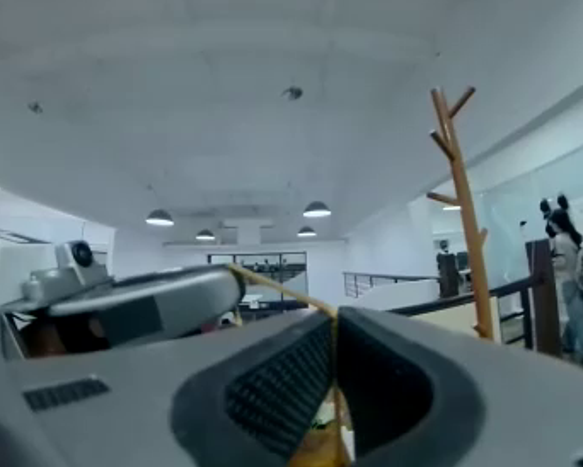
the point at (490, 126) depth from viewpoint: 5.6 feet
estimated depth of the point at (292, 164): 16.4 feet
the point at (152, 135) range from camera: 12.8 feet
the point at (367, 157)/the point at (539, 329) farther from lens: The point at (367, 157)
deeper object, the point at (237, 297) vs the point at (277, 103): The point at (277, 103)
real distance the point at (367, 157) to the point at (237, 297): 16.4 feet
